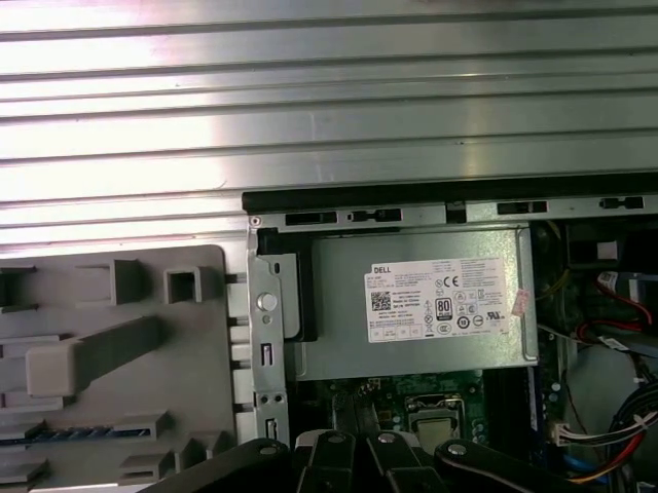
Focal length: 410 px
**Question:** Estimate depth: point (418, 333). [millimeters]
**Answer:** Looks like 221 millimeters.

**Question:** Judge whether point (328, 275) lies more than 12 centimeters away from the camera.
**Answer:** yes

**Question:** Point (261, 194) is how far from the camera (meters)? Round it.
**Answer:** Approximately 0.21 meters.

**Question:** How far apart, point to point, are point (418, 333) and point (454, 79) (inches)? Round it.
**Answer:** Around 11 inches, point to point.

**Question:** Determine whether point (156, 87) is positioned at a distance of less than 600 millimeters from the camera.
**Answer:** yes

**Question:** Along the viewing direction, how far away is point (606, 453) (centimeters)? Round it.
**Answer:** Roughly 33 centimeters from the viewpoint.

